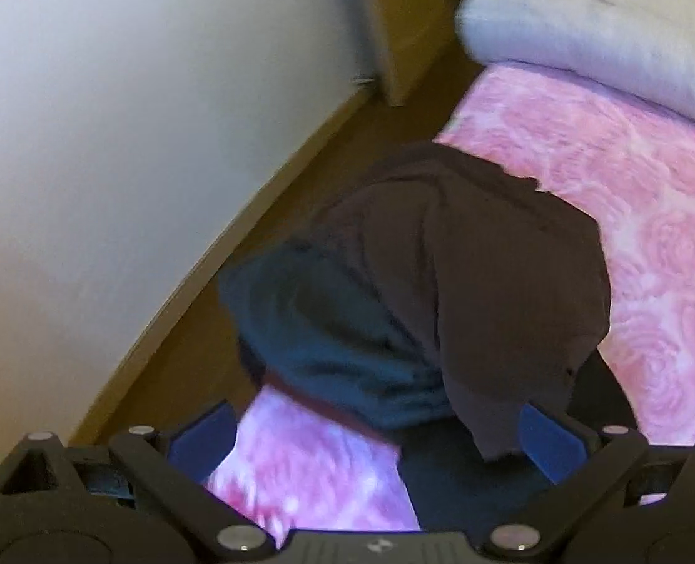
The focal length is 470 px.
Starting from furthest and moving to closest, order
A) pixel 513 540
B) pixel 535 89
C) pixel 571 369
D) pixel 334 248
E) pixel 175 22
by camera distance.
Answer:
pixel 175 22 → pixel 535 89 → pixel 334 248 → pixel 571 369 → pixel 513 540

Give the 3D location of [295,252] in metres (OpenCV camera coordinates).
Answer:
(-0.051, -0.029, 0.456)

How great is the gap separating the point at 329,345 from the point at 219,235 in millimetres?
1082

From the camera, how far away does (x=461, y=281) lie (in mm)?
355

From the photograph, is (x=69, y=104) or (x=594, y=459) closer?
(x=594, y=459)

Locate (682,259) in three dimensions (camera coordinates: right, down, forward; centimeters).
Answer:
(39.6, -3.2, 45.3)

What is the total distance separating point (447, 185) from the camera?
47.7 cm

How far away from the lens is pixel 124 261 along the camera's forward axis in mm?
1127

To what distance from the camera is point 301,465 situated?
1.293 ft

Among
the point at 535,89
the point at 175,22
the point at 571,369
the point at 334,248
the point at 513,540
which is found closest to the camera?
the point at 513,540

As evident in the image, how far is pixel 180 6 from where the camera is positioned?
99.8 cm

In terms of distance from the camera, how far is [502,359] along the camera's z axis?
0.305m

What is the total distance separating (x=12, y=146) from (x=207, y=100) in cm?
55.3

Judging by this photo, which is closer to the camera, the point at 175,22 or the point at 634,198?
the point at 634,198

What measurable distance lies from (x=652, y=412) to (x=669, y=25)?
69.3 centimetres

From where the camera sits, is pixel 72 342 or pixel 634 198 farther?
pixel 72 342

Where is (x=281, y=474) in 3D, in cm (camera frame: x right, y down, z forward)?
(-6.2, 17.1, 39.2)

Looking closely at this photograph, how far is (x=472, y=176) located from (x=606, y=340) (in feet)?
0.785

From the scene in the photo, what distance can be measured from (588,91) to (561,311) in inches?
20.30

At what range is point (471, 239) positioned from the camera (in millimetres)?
392

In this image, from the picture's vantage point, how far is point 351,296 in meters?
0.386

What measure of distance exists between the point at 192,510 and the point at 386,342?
0.288 m

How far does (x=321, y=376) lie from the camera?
0.352m
